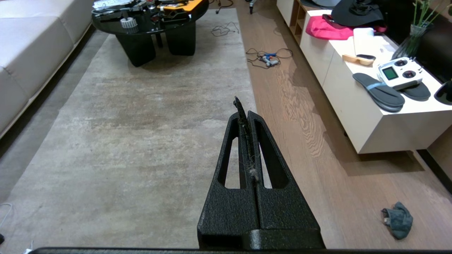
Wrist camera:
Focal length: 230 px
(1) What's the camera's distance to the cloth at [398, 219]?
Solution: about 1028 mm
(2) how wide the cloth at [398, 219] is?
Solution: about 124 mm
